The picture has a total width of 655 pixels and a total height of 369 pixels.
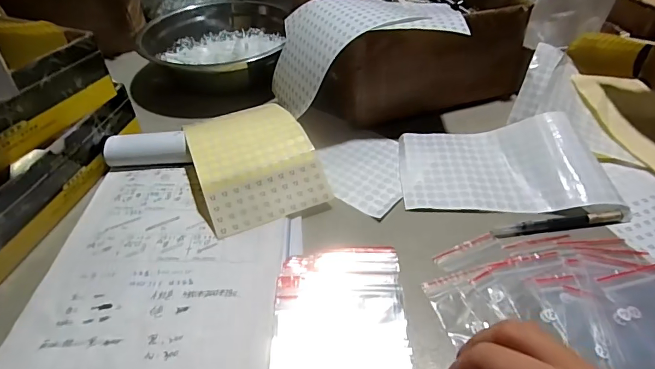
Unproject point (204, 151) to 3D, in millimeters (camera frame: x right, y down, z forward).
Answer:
(-131, -36, 438)

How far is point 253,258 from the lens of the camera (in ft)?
1.25

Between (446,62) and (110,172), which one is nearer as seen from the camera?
(110,172)

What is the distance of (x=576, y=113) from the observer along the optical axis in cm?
50.1

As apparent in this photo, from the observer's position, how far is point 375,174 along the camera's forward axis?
472mm

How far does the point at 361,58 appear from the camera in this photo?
0.47 metres

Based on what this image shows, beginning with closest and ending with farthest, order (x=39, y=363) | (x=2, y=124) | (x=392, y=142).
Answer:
(x=39, y=363) → (x=2, y=124) → (x=392, y=142)

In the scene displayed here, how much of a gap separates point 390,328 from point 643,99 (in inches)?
18.67

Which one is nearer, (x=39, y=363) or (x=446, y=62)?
(x=39, y=363)

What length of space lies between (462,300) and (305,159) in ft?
0.66

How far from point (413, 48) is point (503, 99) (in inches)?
6.54

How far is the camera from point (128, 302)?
35.1 cm

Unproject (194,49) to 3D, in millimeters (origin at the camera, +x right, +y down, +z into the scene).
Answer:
(-217, -221, 668)

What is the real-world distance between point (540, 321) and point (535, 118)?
0.795 ft

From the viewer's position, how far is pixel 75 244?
0.40 metres

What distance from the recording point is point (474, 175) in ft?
1.50

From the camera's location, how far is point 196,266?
37.7 cm

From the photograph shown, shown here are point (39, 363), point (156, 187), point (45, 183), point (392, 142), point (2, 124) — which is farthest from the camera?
point (392, 142)

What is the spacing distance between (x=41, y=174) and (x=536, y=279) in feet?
1.52

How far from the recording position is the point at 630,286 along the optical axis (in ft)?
1.16

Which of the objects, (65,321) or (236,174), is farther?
(236,174)

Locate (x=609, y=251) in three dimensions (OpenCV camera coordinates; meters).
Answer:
(0.258, 0.060, 0.385)

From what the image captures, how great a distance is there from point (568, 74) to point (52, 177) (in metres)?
0.60
